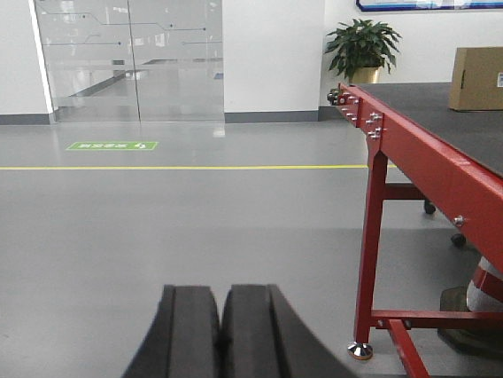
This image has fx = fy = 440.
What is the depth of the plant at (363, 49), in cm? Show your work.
True size ≈ 58.4 cm
Opposite edges: (328, 44), (393, 54)
Size in pixels = √((393 − 328)² + (54 − 44)²) = 66 px
Depth = focal length × true size ÷ size in pixels = 440 × 58.4 ÷ 66 = 389.3 cm
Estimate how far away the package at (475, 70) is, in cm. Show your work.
True size ≈ 15.4 cm
Opposite edges: (475, 48), (475, 109)
Size in pixels = 109 − 48 = 61 px
Depth = focal length × true size ÷ size in pixels = 440 × 15.4 ÷ 61 = 111.1 cm
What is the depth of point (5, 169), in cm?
317.9
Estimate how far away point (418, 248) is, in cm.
196.5
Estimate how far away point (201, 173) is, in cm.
297.6
